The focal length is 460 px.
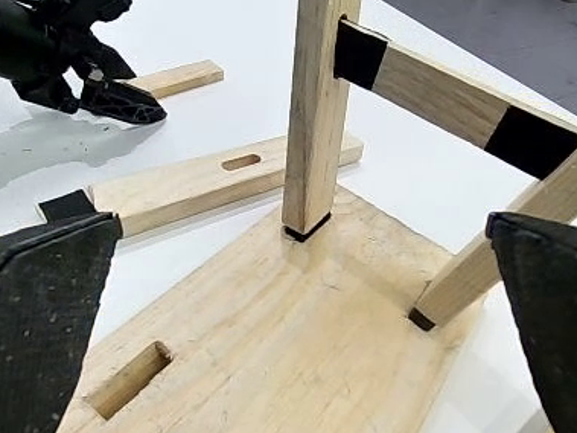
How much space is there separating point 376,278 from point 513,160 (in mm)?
106

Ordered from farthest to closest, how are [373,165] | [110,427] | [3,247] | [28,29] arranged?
[373,165] → [28,29] → [110,427] → [3,247]

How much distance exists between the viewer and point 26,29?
12.16 inches

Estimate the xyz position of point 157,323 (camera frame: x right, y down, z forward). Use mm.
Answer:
(-64, 52, 231)

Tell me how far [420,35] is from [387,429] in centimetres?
55.6

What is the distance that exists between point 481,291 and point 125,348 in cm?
17.1

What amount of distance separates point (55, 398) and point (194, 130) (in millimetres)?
331

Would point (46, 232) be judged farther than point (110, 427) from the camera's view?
No

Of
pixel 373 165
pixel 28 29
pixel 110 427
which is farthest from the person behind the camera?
pixel 373 165

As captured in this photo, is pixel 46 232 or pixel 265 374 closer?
pixel 46 232

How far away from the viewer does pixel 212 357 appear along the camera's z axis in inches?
8.73

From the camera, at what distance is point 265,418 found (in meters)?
0.205

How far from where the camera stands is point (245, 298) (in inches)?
9.77

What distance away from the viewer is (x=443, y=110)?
0.687 ft

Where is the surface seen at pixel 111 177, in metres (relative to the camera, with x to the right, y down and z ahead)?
(-0.127, -0.028, 0.339)

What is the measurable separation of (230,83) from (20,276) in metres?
0.412

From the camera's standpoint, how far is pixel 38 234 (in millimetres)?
79

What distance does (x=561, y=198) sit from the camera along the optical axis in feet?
0.595

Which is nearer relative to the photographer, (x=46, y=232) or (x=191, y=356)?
(x=46, y=232)

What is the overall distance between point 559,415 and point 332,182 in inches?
8.82

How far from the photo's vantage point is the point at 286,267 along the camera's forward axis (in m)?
0.267

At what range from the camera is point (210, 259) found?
0.263 metres

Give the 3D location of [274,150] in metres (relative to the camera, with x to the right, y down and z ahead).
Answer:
(-0.010, -0.051, 0.354)
